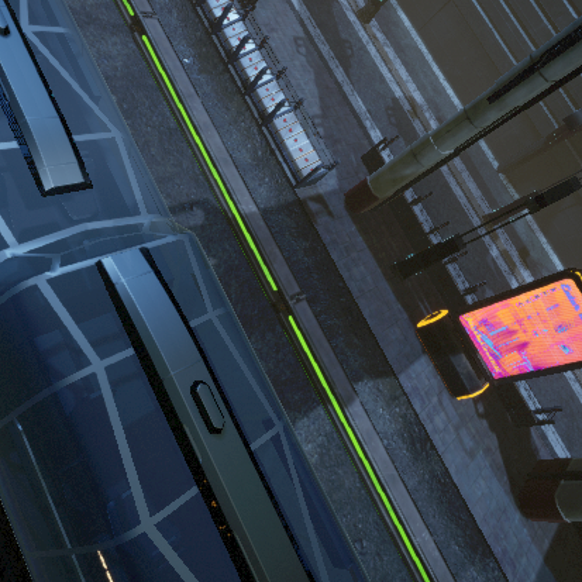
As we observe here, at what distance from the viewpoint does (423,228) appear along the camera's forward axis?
52.0 feet

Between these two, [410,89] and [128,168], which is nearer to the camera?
[128,168]

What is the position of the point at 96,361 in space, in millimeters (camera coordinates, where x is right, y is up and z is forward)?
(-1837, -647, 4245)

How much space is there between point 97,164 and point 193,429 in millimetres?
4759

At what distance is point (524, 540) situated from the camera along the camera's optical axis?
46.9 ft

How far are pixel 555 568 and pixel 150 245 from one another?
53.0 feet

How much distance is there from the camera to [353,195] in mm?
14594

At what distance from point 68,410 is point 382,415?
398 inches

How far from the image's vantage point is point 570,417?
720 inches

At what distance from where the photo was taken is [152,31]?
1318 cm

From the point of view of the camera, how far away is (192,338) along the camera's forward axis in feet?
15.1

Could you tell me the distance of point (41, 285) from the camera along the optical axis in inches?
165

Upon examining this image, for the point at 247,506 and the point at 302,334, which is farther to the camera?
the point at 302,334

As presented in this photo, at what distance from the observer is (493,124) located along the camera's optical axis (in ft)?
40.3

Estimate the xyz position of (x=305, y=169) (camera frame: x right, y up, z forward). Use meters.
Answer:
(0.43, 3.83, 13.85)

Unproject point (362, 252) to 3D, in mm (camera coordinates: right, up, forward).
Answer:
(2308, 1291, 14667)

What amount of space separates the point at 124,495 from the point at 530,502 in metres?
13.4

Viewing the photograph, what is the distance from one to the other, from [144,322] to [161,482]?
266 cm

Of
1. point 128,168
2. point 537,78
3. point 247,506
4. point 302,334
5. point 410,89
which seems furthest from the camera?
point 410,89

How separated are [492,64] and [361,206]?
1375 cm

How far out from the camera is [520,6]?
20.2 meters

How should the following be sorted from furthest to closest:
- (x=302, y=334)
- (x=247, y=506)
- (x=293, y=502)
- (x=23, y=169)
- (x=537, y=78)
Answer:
(x=302, y=334) > (x=293, y=502) > (x=537, y=78) > (x=23, y=169) > (x=247, y=506)

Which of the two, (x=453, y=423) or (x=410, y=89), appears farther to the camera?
(x=410, y=89)
